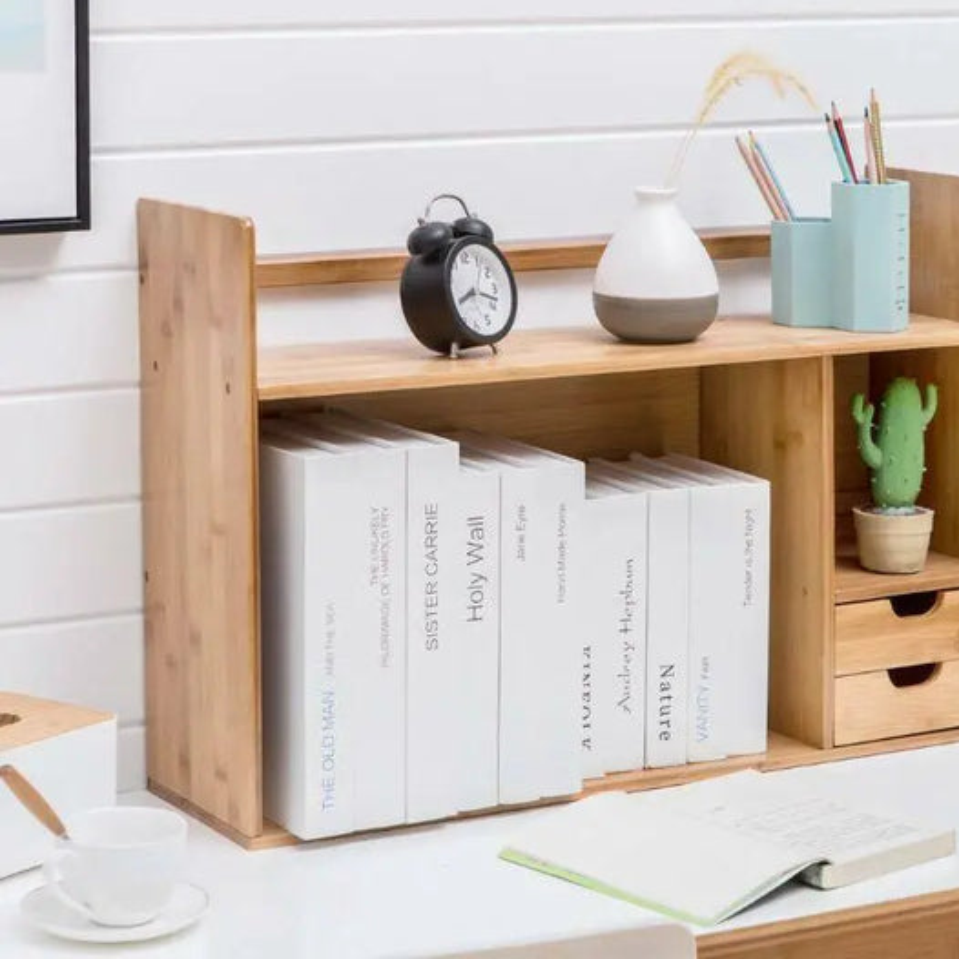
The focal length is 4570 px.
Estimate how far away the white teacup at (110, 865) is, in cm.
265.9
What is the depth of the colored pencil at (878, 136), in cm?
300.2
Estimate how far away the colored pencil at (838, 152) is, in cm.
302.0
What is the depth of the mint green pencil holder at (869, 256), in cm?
299.0
